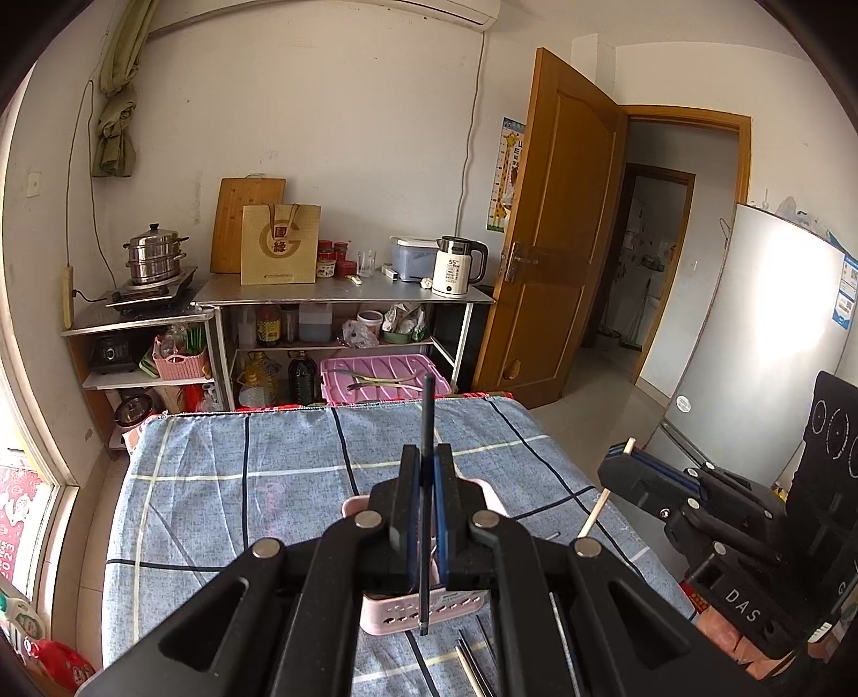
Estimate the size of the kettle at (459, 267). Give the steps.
Actual span ≈ 23.8 cm
Edges: (457, 297), (463, 238)
Span in pixels = sqrt((463 - 457)^2 + (297 - 238)^2) = 59 px
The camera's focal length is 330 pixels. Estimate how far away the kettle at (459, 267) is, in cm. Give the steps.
Distance = focal length * actual span / span in pixels = 330 * 23.8 / 59 = 133.1 cm
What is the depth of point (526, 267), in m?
1.387
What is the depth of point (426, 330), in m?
1.701
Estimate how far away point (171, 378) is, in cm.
98.0
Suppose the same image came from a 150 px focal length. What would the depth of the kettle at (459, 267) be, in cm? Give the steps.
Distance = focal length * actual span / span in pixels = 150 * 23.8 / 59 = 60.5 cm
